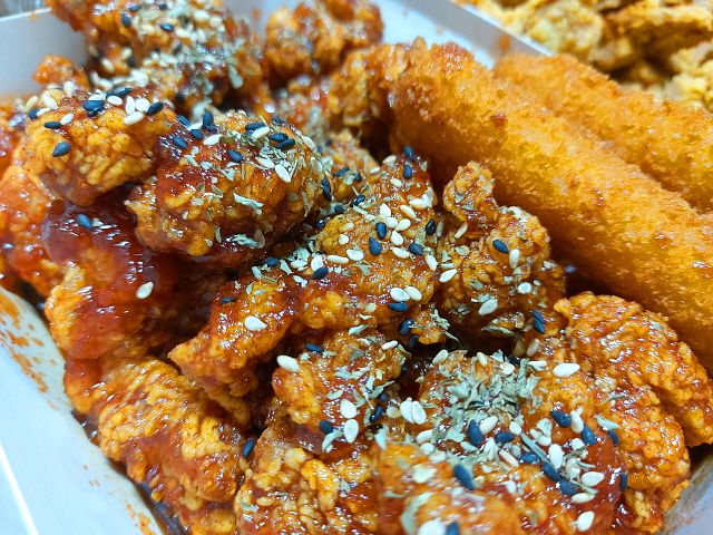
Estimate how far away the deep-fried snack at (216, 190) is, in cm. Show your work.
Edges: (128, 197), (330, 197)
True size ≈ 4.5 cm
Size in the image = 330 - 128 = 202 px
Focal length ≈ 510 px
Distance from the camera = focal length · true size / size in the image = 510 · 4.5 / 202 = 11.4 cm
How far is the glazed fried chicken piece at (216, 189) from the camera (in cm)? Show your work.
Edges: (130, 195), (331, 193)
True size ≈ 4.5 cm
Size in the image = √((331 - 130)² + (195 - 193)²) = 201 px
Distance from the camera = focal length · true size / size in the image = 510 · 4.5 / 201 = 11.4 cm
